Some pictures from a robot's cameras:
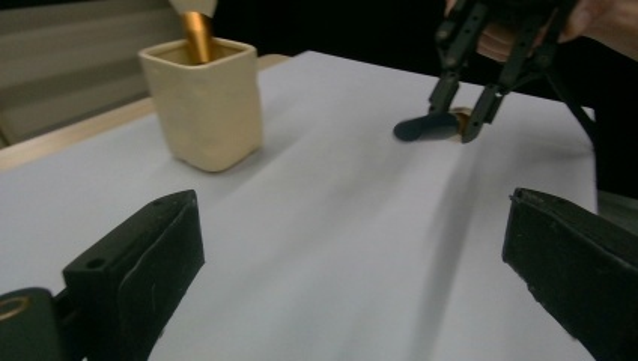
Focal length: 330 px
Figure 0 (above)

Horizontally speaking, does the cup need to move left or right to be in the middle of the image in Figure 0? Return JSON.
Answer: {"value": "right"}
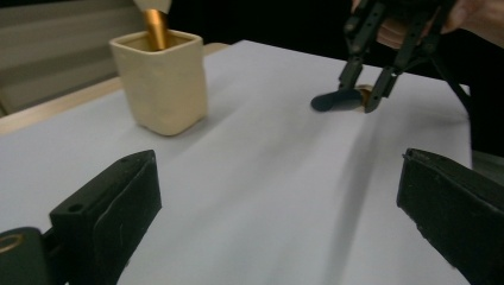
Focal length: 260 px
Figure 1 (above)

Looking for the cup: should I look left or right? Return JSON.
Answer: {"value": "left"}
